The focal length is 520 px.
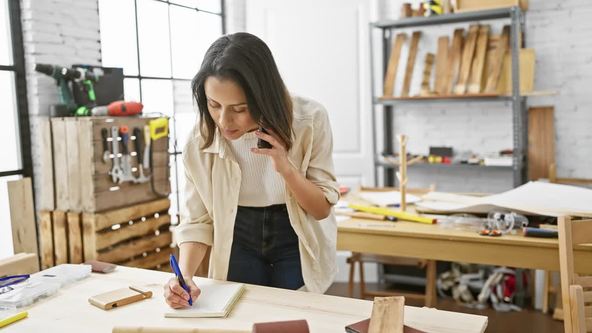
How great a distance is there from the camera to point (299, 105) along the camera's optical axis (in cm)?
165

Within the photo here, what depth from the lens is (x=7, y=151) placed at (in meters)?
2.92

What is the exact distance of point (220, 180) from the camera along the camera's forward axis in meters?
1.62

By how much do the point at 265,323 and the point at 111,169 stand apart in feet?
6.58

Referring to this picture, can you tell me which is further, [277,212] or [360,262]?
[360,262]

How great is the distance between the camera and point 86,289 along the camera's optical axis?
1515 millimetres

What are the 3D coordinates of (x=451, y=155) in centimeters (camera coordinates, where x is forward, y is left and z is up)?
(427, -128, 9)

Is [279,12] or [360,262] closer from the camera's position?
[360,262]

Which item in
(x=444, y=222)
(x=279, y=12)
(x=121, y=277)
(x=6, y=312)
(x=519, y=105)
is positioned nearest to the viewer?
(x=6, y=312)

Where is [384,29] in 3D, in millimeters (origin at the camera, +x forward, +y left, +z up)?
(4555, -773, 1198)

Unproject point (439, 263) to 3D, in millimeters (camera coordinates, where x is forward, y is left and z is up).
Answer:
(4211, -1160, -789)

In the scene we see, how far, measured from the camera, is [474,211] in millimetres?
2484

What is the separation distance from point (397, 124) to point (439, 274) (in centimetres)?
137

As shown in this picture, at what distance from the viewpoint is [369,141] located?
456 centimetres

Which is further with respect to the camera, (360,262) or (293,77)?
(293,77)

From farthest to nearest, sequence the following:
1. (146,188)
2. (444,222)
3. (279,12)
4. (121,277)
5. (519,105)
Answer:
(279,12) > (519,105) > (146,188) > (444,222) > (121,277)

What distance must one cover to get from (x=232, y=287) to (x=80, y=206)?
5.34ft

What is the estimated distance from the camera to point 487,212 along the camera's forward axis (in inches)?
96.7

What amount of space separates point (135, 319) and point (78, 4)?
2.47 m

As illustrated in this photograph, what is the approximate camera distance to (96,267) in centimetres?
170

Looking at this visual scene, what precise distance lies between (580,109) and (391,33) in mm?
1656

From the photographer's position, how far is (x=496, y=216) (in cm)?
229

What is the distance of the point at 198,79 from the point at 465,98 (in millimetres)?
3077
